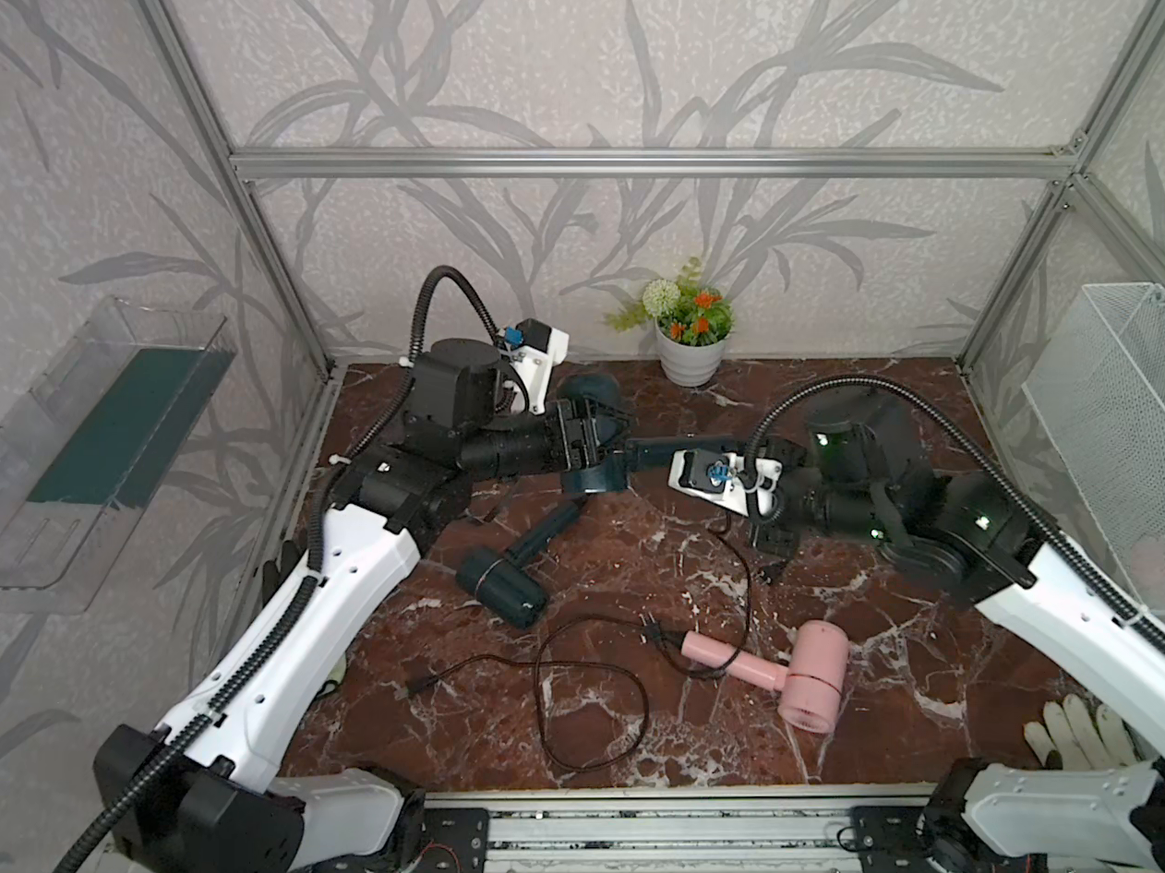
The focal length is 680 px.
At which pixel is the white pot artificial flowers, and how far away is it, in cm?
(693, 323), 107.0 cm
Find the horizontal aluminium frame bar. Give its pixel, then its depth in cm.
(564, 163), 98.3 cm
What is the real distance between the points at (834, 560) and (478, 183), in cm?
76.1
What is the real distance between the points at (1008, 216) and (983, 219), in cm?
3.6
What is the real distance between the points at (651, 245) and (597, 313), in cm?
16.1
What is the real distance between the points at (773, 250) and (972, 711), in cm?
71.3
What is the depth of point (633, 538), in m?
1.006
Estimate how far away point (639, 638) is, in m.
0.906
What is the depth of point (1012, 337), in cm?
116.0
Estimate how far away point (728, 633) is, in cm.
91.0
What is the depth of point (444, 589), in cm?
95.0
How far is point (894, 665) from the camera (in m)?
0.883
